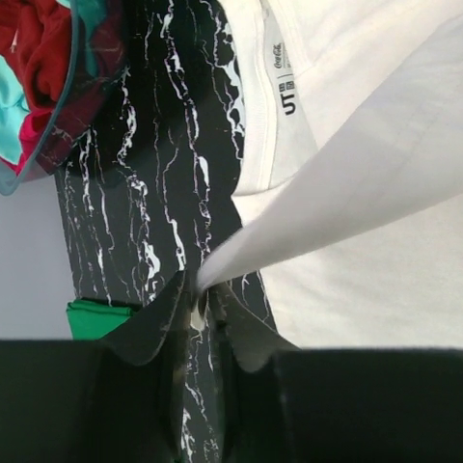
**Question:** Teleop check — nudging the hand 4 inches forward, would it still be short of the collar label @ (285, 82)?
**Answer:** yep

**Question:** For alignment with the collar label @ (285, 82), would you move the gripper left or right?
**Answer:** right

